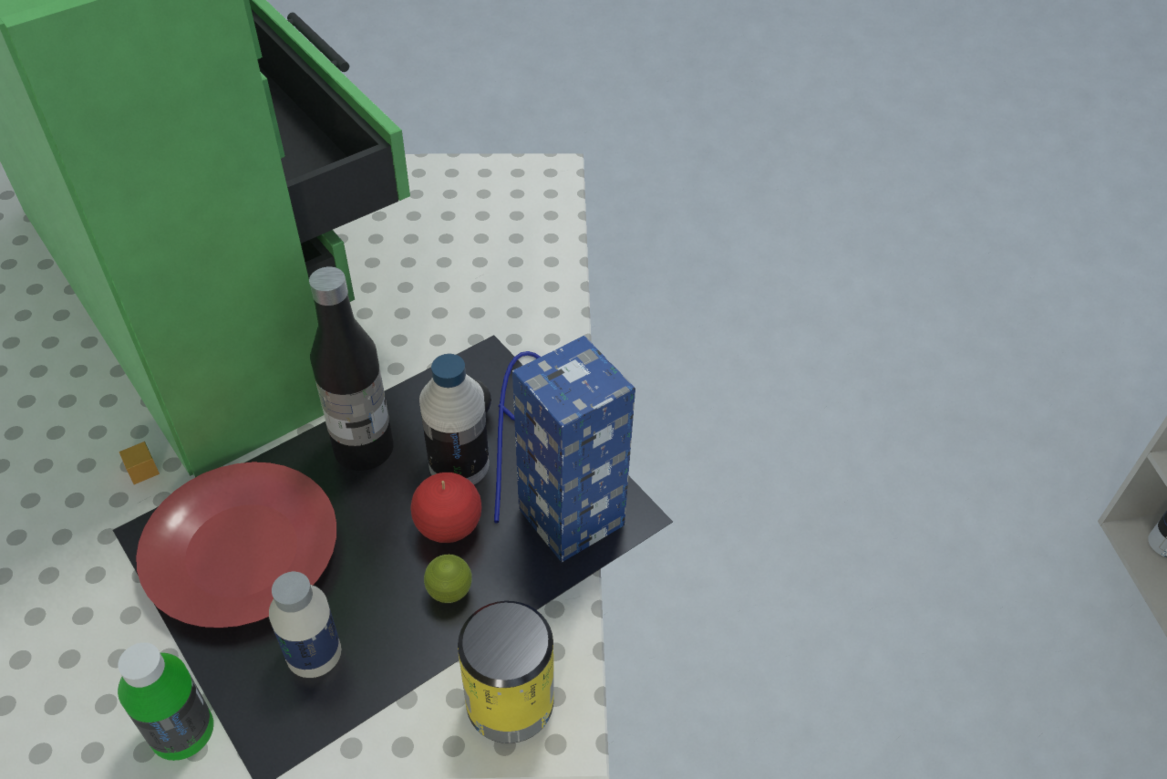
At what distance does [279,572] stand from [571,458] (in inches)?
12.01

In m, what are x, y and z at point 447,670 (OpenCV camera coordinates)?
(-0.118, 0.243, 0.946)

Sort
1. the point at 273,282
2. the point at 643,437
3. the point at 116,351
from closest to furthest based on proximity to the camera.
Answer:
the point at 273,282 < the point at 116,351 < the point at 643,437

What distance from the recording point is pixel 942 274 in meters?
2.492

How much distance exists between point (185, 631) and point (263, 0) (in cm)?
63.5

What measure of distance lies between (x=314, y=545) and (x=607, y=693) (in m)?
0.920

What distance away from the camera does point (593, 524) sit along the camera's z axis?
3.302ft

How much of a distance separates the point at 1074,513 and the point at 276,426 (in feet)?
5.178

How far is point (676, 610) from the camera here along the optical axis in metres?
1.912

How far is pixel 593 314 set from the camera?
2.388 metres

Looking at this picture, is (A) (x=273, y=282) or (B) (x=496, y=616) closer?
(B) (x=496, y=616)

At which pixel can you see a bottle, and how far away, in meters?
(348,378), 0.982 meters

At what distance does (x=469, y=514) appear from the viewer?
3.277 feet

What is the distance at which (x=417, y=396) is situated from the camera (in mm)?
1148

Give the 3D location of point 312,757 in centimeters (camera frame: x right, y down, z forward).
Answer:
(-22.1, 30.0, 89.4)

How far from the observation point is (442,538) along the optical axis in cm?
100.1

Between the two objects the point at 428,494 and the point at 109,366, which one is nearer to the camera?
the point at 428,494

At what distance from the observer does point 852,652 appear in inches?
73.43
